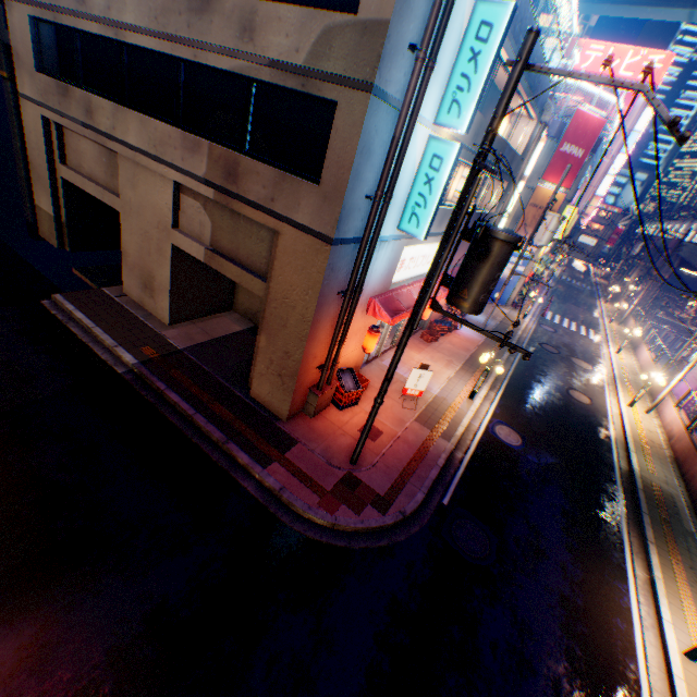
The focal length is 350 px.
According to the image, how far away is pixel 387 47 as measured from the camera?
6.44 meters

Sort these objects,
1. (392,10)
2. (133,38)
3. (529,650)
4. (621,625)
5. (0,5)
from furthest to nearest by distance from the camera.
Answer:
1. (0,5)
2. (133,38)
3. (621,625)
4. (529,650)
5. (392,10)

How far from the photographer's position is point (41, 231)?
54.6 ft

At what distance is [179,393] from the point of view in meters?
10.6

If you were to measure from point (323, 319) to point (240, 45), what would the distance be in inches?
260

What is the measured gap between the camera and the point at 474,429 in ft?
45.0

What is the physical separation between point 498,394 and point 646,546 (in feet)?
24.1

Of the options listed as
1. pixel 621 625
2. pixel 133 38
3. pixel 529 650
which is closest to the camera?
pixel 529 650

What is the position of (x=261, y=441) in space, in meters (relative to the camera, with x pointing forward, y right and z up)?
(9.95, -2.47, -2.66)

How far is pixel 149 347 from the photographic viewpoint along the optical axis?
12039mm

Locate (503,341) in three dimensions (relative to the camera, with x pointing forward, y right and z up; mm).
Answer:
(6555, 2919, 133)

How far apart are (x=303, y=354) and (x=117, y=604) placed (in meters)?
6.28

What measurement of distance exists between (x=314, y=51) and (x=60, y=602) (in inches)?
445

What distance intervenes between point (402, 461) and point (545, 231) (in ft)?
49.6

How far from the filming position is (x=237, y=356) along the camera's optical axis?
13.1m

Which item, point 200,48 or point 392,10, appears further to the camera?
point 200,48

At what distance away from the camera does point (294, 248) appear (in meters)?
8.77

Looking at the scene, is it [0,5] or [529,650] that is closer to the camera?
[529,650]

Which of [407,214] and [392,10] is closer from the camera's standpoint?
[392,10]

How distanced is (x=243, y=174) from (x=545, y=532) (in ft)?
43.2

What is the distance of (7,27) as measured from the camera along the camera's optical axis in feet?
76.0

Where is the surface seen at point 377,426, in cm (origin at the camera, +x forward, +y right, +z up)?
(1194, 99, -267)

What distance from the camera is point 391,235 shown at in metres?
10.5
